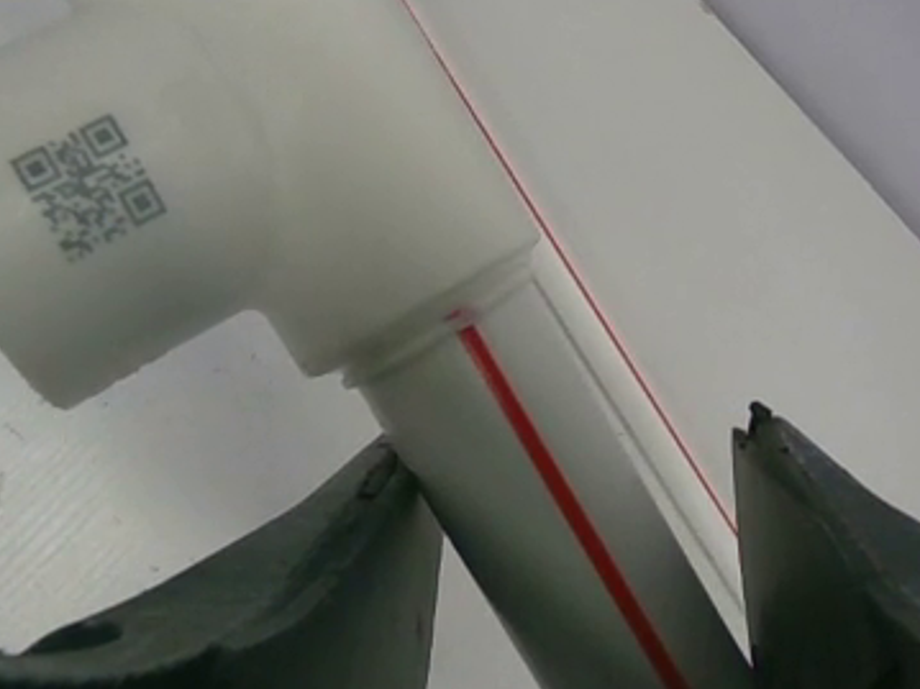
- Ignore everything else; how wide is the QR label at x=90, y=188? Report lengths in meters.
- Probably around 0.010 meters.
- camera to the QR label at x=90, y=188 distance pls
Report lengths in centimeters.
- The camera is 9.8 centimeters from the QR label at x=90, y=188.
